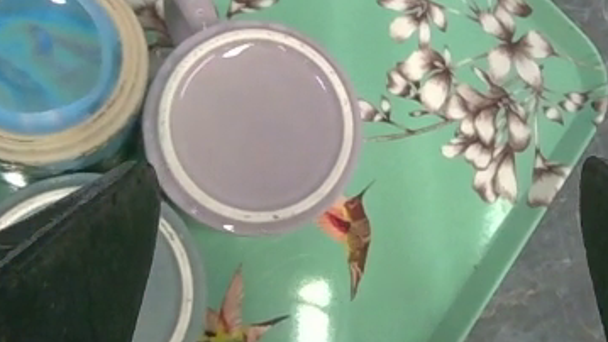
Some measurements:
Check whether the lilac mug at pixel x=251, y=126 measures more than 5 cm from side to side. (Y/N) -> Y
What's the depth of the blue mug at pixel x=33, y=55 in this frame? Tell me briefly. -> 27.9 cm from the camera.
What distance is there between the lilac mug at pixel x=251, y=126 and the blue mug at pixel x=33, y=55? Tell me briefly. -> Straight line: 9.9 cm.
